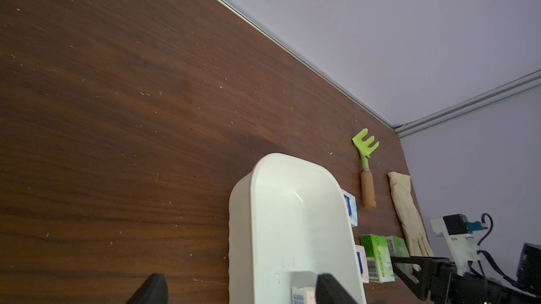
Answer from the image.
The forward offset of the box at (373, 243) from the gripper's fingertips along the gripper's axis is 21 centimeters.
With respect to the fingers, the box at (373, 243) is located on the right.
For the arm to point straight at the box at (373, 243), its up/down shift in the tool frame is 21 centimeters down.
